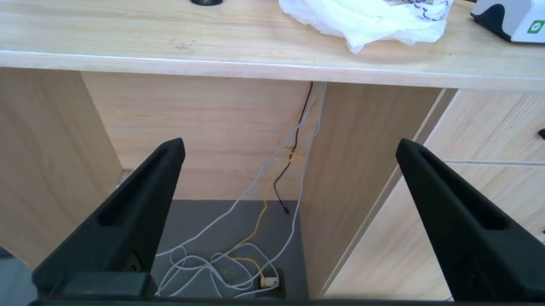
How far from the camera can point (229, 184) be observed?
1249 mm

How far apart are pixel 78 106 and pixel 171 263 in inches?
25.77

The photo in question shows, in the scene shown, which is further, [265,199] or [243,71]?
[265,199]

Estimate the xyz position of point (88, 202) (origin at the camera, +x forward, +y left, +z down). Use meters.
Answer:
(0.909, 0.584, 0.146)

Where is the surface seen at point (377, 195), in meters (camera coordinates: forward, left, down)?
(0.539, -0.196, 0.073)

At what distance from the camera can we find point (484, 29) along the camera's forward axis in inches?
17.61

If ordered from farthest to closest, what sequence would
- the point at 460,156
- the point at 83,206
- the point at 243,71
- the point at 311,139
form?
the point at 311,139
the point at 83,206
the point at 460,156
the point at 243,71

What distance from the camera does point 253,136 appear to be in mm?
1052

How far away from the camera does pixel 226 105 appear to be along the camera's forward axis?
955 mm

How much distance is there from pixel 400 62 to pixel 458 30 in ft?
0.619

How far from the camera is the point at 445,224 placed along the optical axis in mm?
98

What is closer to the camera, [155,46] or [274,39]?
[155,46]

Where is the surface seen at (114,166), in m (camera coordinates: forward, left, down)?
(1.076, 0.595, 0.035)

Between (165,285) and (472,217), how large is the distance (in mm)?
1186

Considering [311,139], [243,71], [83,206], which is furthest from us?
[311,139]

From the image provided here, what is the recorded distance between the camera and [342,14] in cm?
33.2

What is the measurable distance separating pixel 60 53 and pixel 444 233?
0.342m

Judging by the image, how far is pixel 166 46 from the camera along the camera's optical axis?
0.317 meters

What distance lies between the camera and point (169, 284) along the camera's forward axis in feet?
3.534

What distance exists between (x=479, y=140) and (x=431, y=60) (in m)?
0.146

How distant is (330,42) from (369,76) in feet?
0.242

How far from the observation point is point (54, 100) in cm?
75.2

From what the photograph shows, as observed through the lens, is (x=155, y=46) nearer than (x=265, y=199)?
Yes
